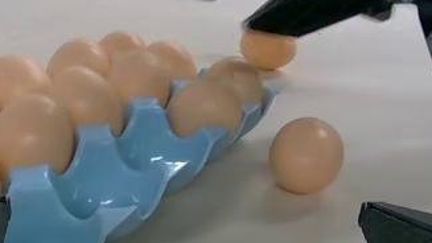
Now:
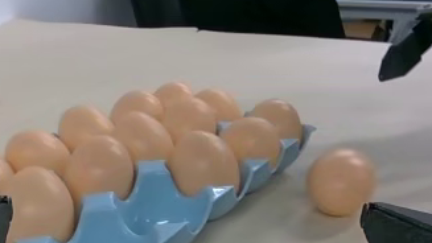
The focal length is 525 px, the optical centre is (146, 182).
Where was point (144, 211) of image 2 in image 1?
[85, 188]
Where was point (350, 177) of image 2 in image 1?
[318, 152]
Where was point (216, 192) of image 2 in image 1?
[170, 167]
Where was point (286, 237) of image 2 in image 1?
[246, 218]
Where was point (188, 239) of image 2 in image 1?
[137, 224]
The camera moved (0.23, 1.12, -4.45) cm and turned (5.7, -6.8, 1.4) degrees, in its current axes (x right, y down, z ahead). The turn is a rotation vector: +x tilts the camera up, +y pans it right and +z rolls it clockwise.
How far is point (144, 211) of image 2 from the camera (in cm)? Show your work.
Same point in image 1: (85, 188)
Lens distortion: small
With the camera's turn undone = (85, 188) rotated by (-5.7, 6.8, -1.4) degrees = (148, 241)
Disparity in y = 241 - 211 = 30 px
Pixels from centre = 241 - 182 = 59 px
Depth = (focal length * move down - pixels from centre * move ahead) / disparity = (525 * 1.12 - 59 * (-4.45)) / 30 = (588 - (-262.55)) / 30 = 850.55 / 30 = 28.4 cm
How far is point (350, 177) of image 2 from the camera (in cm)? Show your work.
Same point in image 1: (318, 152)
Lens distortion: small
With the camera's turn undone = (318, 152) rotated by (-5.7, 6.8, -1.4) degrees = (390, 199)
Disparity in x = 390 - 350 = 40 px
Pixels from centre = 390 - 146 = 244 px
Depth = (focal length * move right - pixels from centre * move ahead) / disparity = (525 * 0.23 - 244 * (-4.45)) / 40 = (120.75 - (-1085.8)) / 40 = 1206.55 / 40 = 30.2 cm
